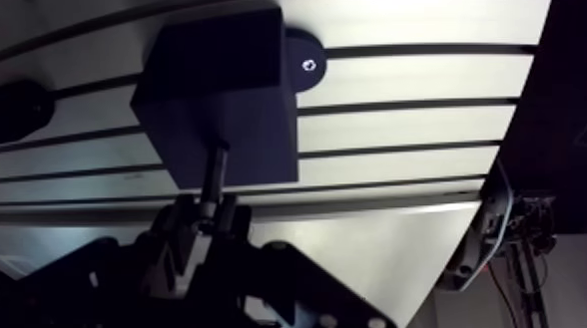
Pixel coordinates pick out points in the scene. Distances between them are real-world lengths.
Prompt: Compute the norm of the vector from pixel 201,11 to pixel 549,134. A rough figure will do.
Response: Roughly 7 feet in a straight line.

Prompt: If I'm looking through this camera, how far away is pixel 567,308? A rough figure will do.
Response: I'd estimate 7 feet.

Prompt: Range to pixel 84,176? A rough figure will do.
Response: It's 1 foot away.

